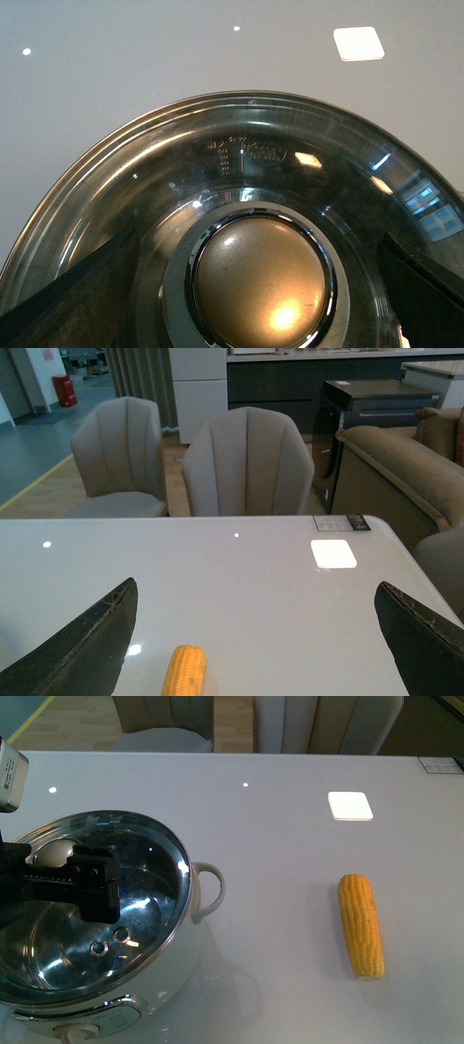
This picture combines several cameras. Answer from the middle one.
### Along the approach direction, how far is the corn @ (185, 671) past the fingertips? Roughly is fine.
15 cm

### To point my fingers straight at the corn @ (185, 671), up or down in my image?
Down

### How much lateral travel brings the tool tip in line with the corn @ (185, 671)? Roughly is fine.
Left 7 cm

